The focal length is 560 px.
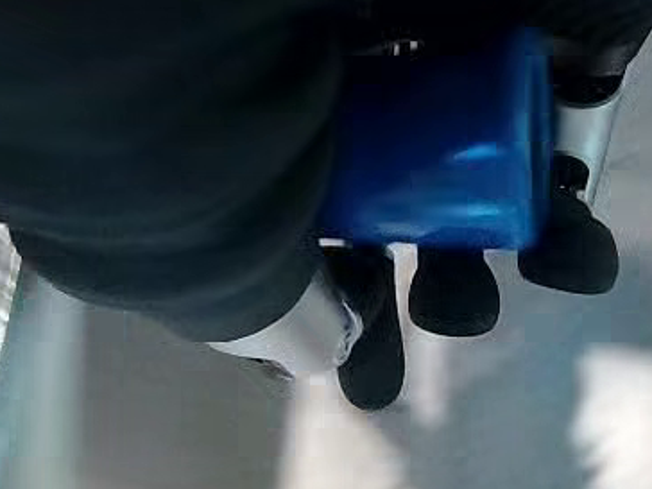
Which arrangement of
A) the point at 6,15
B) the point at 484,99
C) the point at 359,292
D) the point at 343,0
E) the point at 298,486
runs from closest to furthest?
1. the point at 6,15
2. the point at 343,0
3. the point at 484,99
4. the point at 359,292
5. the point at 298,486

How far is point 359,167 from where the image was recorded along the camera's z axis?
96 millimetres

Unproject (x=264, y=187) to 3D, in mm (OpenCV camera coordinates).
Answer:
(-7, -6, 69)

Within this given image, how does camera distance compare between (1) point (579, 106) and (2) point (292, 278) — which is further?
(1) point (579, 106)

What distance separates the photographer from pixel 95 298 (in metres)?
0.076

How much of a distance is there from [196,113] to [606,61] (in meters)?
0.095

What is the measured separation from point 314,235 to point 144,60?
0.042m

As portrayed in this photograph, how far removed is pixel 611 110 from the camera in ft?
0.436

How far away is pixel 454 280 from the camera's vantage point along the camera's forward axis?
5.18 inches

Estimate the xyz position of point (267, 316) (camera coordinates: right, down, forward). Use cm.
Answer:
(-0.9, 1.1, 8.5)

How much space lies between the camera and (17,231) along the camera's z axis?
7.0 centimetres

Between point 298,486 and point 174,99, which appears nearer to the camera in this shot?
point 174,99

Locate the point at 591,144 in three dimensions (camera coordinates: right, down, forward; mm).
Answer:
(64, -24, 135)

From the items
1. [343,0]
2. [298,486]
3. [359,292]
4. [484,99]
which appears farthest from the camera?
[298,486]

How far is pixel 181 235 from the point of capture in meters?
0.066

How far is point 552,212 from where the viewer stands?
0.128 m

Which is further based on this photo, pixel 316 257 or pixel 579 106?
pixel 579 106

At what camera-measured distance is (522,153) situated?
0.288ft

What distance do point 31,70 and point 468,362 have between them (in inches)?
18.11

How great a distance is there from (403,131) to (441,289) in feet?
0.164

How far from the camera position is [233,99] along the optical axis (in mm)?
61

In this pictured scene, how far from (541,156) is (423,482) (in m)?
0.435
